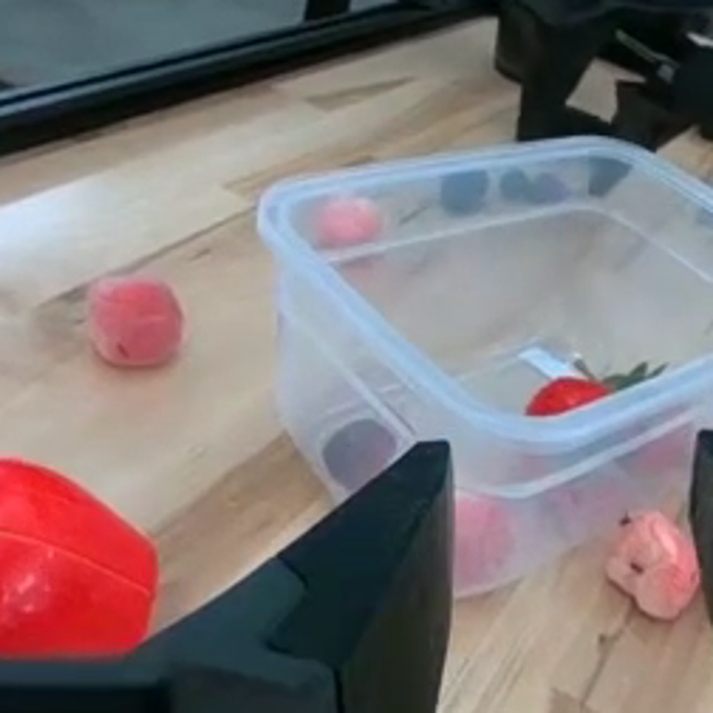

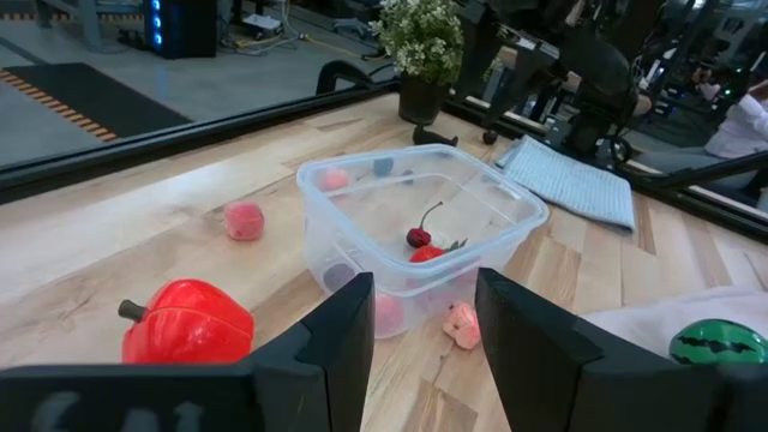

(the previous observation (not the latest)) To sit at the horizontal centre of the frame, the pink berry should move right.
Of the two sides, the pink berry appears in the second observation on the left.
